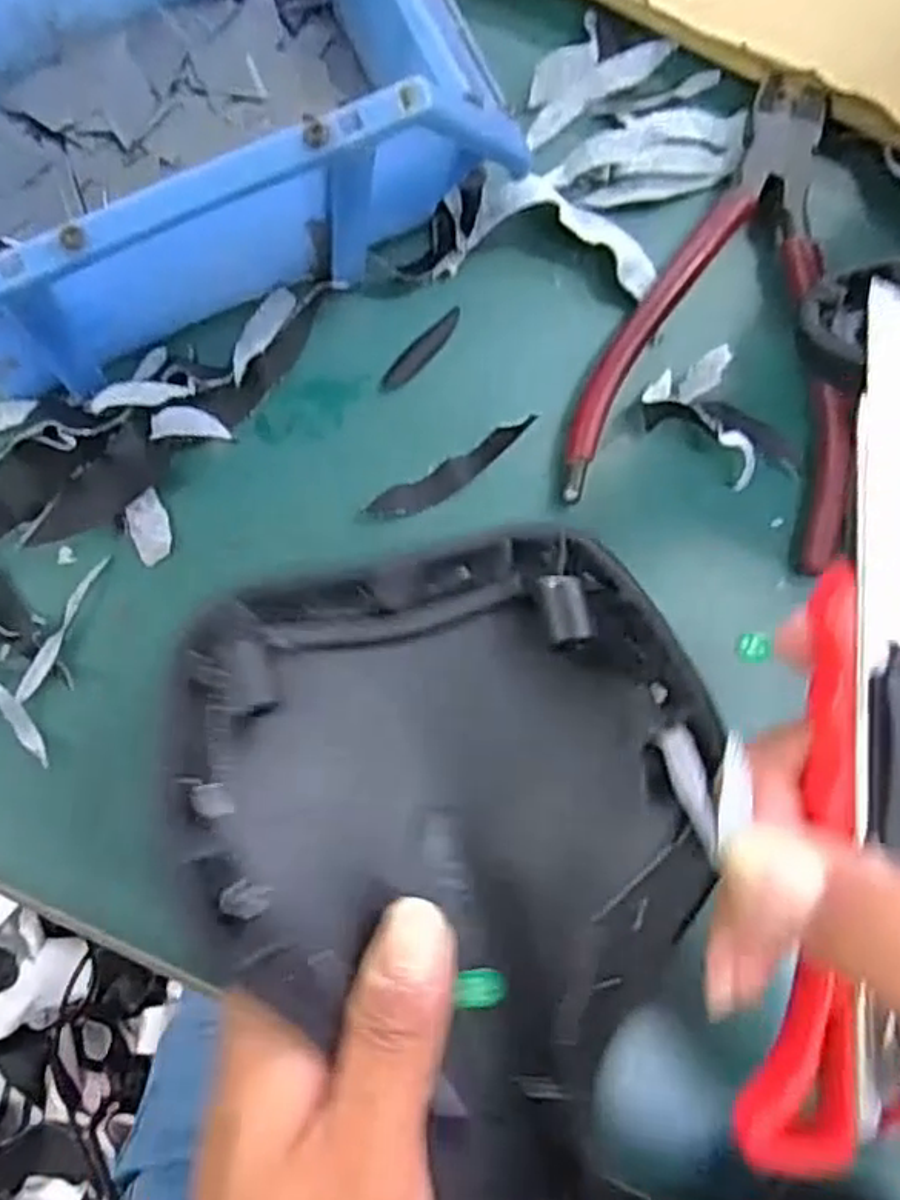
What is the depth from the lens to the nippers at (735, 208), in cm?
28.6
